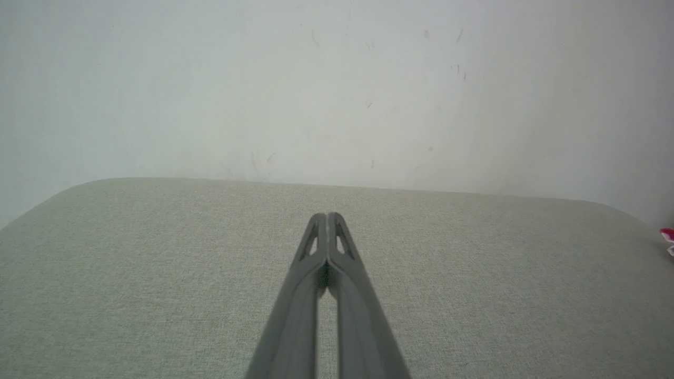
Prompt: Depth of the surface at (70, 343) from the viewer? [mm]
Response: The surface at (70, 343) is at a depth of 184 millimeters.

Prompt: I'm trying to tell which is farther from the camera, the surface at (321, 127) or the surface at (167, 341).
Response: Between the surface at (321, 127) and the surface at (167, 341), the more distant from the lens is the surface at (321, 127).

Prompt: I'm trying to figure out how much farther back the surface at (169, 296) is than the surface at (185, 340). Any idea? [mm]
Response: Measured from the camera, the surface at (169, 296) sits behind the surface at (185, 340) by 31 millimeters.

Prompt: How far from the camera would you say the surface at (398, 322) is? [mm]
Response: Along the camera's viewing axis, the surface at (398, 322) is 216 millimeters out.

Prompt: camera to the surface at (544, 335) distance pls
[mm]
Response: In this image, the depth of the surface at (544, 335) is roughly 218 millimeters.

